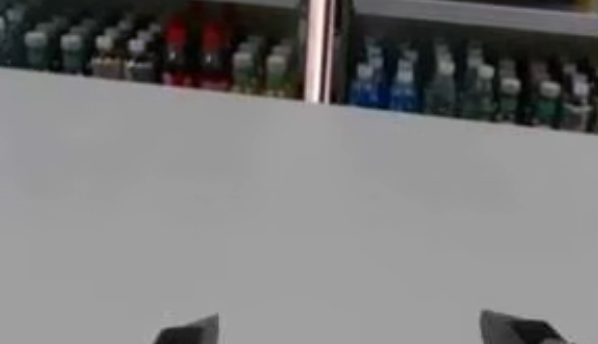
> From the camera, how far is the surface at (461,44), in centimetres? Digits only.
157.3
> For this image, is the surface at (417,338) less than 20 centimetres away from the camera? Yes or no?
no
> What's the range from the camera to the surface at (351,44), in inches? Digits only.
57.6
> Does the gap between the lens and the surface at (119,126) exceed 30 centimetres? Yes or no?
yes
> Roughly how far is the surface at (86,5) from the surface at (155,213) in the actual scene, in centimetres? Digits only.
140.2
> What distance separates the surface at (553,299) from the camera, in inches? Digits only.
14.8
